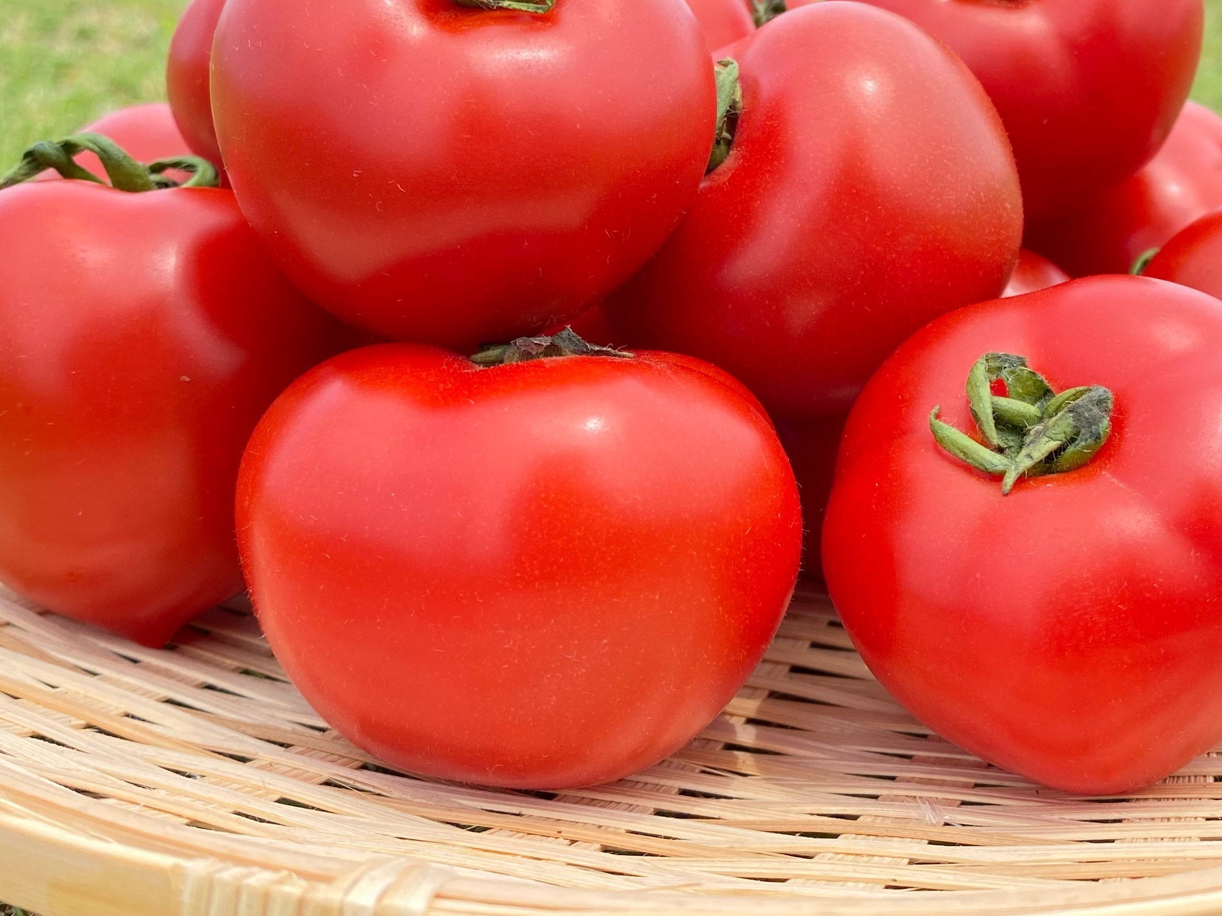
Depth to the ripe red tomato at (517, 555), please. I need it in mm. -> roughly 323 millimetres
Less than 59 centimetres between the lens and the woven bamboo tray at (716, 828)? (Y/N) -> Y
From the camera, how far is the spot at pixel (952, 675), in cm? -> roughly 33.6 centimetres
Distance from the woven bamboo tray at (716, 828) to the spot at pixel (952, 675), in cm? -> roughly 4.0 centimetres
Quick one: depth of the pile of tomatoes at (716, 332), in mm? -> roughly 376 millimetres
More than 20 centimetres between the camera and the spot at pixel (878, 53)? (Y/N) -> Y
